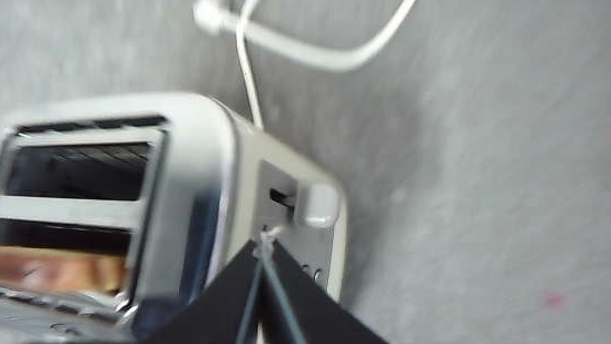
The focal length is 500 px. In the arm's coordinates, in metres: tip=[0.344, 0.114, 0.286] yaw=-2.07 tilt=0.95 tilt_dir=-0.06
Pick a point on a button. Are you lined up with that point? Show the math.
Button: pixel (317, 204)
Spot straight below the gripper: (469, 343)
Offset right in the image ≈ -0.044 m
Offset up in the image ≈ 0.062 m
Image right, in the arm's axes = (cos(yaw), sin(yaw)) = (cos(-2.07), sin(-2.07)) = (-0.479, -0.878)
Image up, in the arm's axes = (-sin(yaw), cos(yaw)) = (0.878, -0.479)
Move = offset right × image right + offset up × image up = -0.044 × (-0.479, -0.878) + 0.062 × (0.878, -0.479) = (0.076, 0.009) m
Target = tip + move = (0.344, 0.114) + (0.076, 0.009) = (0.420, 0.123) m
Length of the move = √(0.076² + 0.009²) = 0.077 m
Lined up (within 0.02 m)? 0.077 ≥ 0.02, so no
